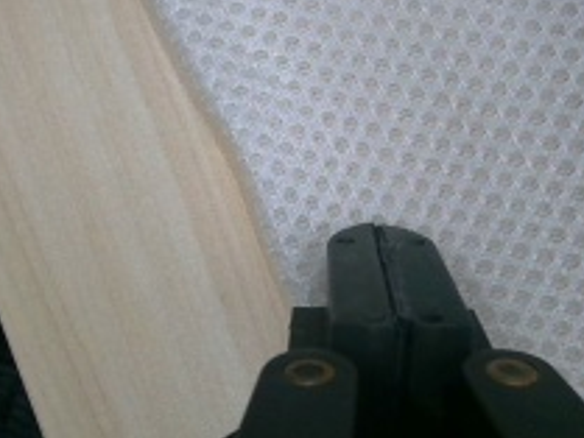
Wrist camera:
How far away does the spot at pixel [495, 199] sit from the point where this was shot (millimetres)?
109 mm.
For the log: distance between the spot at pixel [311, 352] and the spot at pixel [423, 124] (millimetres)?
59 mm.
I want to know how far the spot at pixel [375, 71] is from the spot at pixel [537, 174]. (in millimetres)
35 mm.
